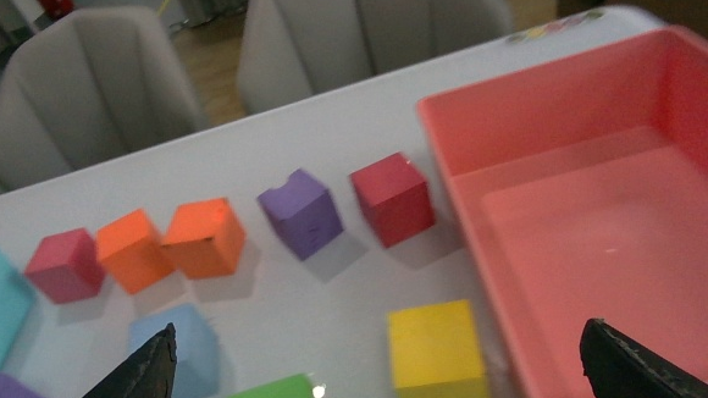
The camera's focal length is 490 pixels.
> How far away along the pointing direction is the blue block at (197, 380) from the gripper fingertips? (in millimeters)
Along the tool axis, the blue block at (197, 380) sits beyond the tool tip by 216 mm.
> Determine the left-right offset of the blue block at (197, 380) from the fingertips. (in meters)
Lining my fingers up with the blue block at (197, 380) takes a sideways move of 0.112 m left.
